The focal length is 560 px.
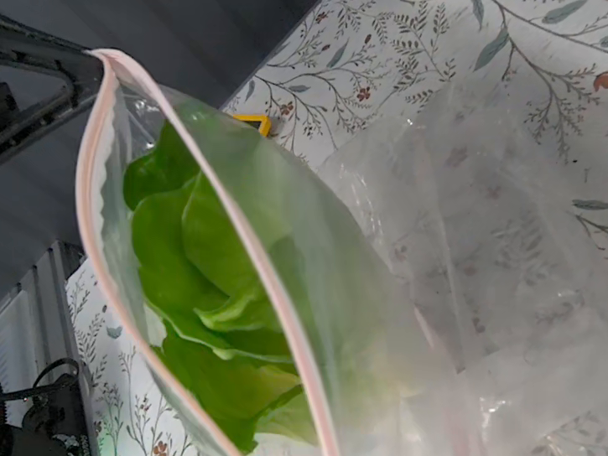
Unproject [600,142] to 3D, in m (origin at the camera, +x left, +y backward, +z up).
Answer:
(-0.186, -0.346, 0.049)

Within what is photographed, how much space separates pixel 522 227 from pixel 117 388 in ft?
1.226

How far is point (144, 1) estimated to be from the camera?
651mm

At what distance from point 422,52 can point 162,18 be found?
313 millimetres

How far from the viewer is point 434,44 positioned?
0.483 meters

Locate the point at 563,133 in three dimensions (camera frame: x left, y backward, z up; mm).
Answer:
(-171, -366, 57)

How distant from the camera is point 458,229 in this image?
0.378 m

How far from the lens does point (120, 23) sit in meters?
0.653

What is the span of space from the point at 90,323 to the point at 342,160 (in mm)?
308

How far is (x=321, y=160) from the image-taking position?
501 mm

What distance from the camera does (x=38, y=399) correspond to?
0.550 metres

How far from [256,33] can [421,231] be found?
40.0 cm

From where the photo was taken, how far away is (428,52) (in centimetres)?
48.4

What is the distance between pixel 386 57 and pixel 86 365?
1.278 feet

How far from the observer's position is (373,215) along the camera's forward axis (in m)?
0.431

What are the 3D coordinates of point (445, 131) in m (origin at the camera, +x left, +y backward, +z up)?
(-0.108, -0.427, 0.066)

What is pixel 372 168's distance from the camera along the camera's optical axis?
455mm
